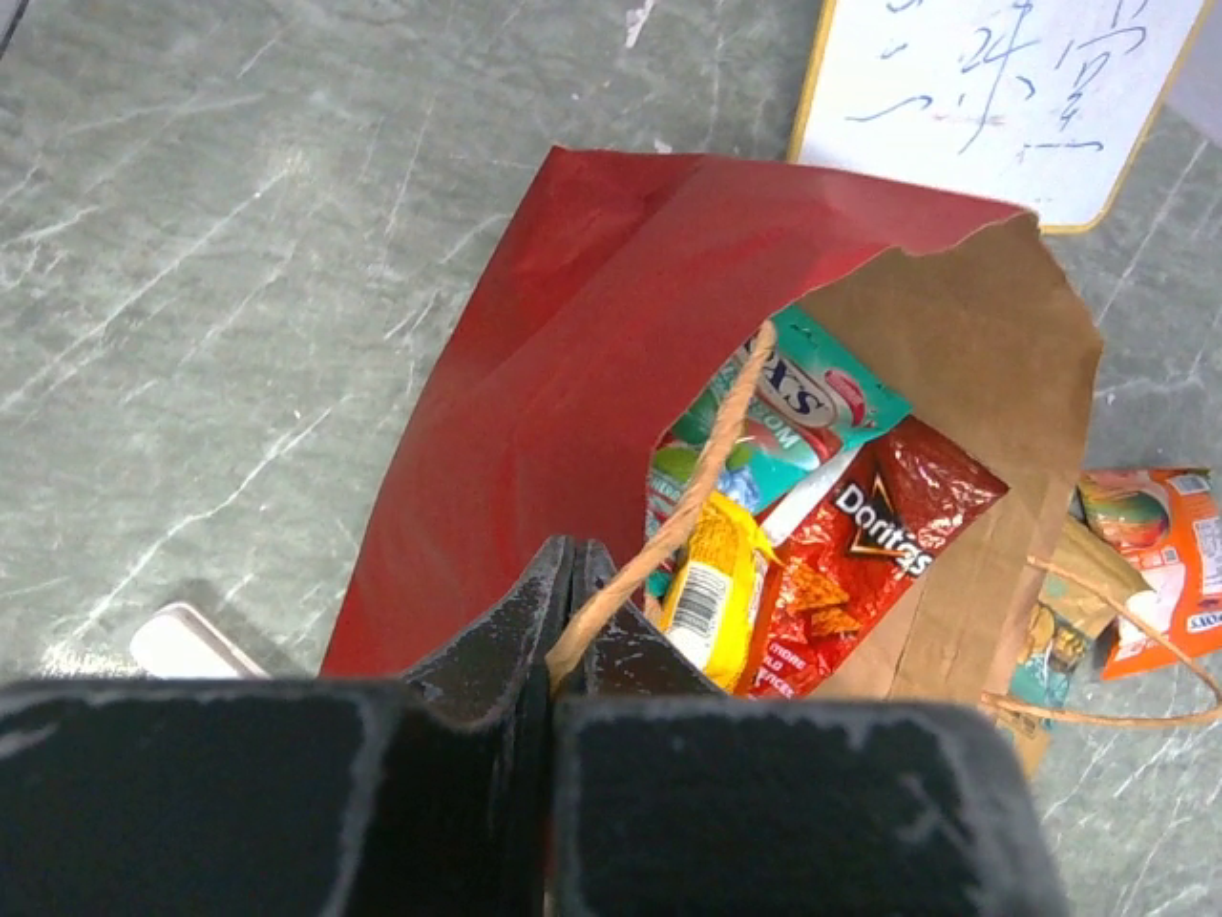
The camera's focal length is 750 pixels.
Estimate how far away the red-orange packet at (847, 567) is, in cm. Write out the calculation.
Physical size ≈ 6.1 cm
Opposite edges: (802, 524), (889, 607)
Size in the image = √((889 − 802)² + (607 − 524)²) = 120 px
Depth = focal length × physical size / size in the image = 750 × 6.1 / 120 = 38.1 cm
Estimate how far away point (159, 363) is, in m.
0.385
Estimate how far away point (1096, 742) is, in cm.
63.3
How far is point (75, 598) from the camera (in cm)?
37.7
